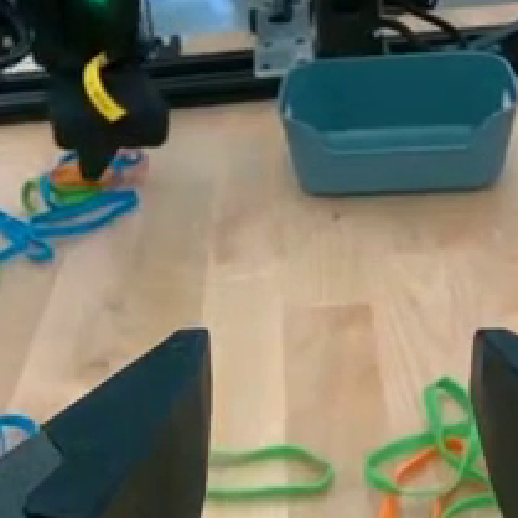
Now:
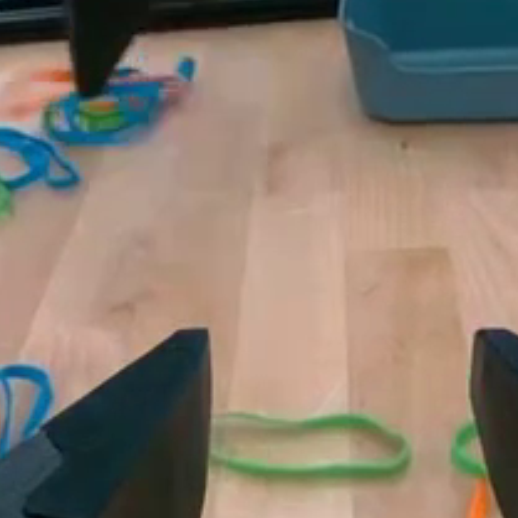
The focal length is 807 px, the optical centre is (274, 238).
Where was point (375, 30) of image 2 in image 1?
[309, 118]
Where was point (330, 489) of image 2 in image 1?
[270, 505]
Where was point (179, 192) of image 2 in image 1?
[143, 261]
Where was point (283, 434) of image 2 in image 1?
[232, 464]
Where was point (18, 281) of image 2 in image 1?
[5, 343]
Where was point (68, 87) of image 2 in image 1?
[42, 167]
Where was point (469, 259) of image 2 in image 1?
[387, 313]
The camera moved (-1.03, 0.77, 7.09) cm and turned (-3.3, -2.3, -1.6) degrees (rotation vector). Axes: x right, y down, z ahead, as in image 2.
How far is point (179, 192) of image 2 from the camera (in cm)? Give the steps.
In image 1: (143, 261)
Lens distortion: small
With the camera's turn undone = (143, 261) rotated by (3.3, 2.3, 1.6) degrees = (176, 211)
Parallax in y = 211 - 192 = 19 px
Pixels from centre = 211 - 238 = -27 px
Depth = (focal length * move down - pixels from centre * move ahead) / parallax = (807 * 0.77 - (-27) * 7.09) / 19 = (621.39 - (-191.43)) / 19 = 812.82 / 19 = 42.8 cm
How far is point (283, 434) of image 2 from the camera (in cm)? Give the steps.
In image 1: (232, 464)
Lens distortion: small
With the camera's turn undone = (232, 464) rotated by (3.3, 2.3, 1.6) degrees = (259, 414)
Parallax in x = 259 - 283 = -24 px
Pixels from centre = 259 - 274 = -15 px
Depth = (focal length * move right - pixels from centre * move ahead) / parallax = (807 * (-1.03) - (-15) * 7.09) / (-24) = (-831.21 - (-106.35)) / (-24) = -724.86 / (-24) = 30.2 cm
